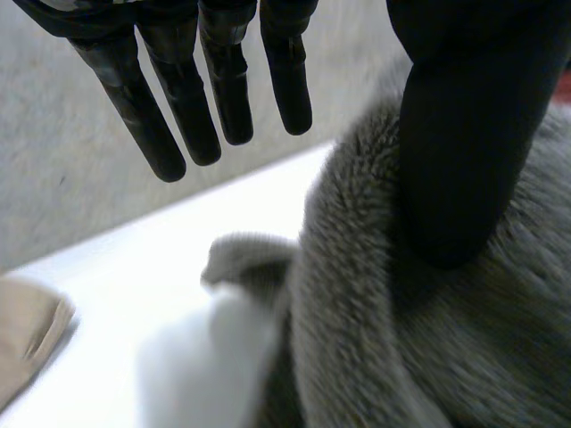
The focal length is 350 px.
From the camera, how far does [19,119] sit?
19.29 inches

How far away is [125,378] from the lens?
0.220 metres

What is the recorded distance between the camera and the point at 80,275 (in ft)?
1.368

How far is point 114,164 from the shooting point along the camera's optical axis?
0.560 m

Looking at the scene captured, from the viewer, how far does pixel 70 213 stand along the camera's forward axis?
1.785 feet

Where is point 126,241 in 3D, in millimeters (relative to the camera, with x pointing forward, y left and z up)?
(495, 227, -34)

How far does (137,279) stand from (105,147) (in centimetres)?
29.1

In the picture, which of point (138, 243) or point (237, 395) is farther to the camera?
point (138, 243)

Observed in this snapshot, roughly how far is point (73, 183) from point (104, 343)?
0.370 m

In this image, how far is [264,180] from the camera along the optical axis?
596 mm

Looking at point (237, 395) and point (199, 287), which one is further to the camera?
point (199, 287)

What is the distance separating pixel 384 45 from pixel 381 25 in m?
0.040

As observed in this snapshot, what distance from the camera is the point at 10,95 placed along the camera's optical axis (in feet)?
1.574

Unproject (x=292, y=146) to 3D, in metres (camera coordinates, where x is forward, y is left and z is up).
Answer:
(0.709, -0.012, 0.142)

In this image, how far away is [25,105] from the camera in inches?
19.29

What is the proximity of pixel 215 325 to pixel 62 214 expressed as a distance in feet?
1.391

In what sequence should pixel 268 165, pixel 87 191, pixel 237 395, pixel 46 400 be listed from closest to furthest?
1. pixel 237 395
2. pixel 46 400
3. pixel 87 191
4. pixel 268 165

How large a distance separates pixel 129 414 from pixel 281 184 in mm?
388

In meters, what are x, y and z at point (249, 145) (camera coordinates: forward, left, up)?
(0.665, 0.070, 0.135)

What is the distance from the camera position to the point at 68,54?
501 millimetres

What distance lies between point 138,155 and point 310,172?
0.284 m

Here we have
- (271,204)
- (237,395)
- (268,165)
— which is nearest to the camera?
(237,395)

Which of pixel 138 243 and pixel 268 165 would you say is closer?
pixel 138 243
